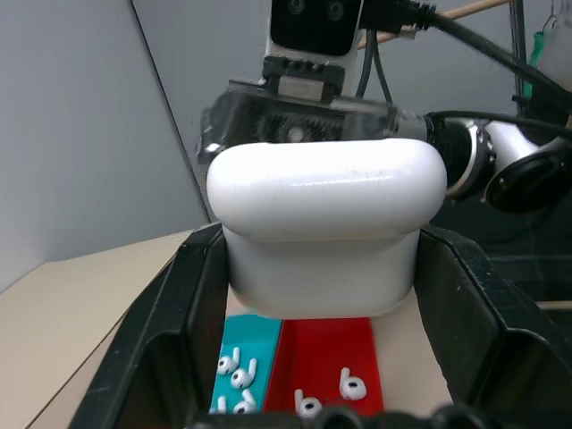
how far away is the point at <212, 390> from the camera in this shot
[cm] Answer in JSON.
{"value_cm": 7.4}
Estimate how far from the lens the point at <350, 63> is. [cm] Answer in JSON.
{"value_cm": 15.4}
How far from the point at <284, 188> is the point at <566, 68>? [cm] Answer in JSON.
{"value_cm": 26.0}
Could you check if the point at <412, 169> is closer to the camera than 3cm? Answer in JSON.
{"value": false}
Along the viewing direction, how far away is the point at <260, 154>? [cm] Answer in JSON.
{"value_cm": 7.2}
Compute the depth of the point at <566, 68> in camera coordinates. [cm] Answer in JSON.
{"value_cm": 22.8}
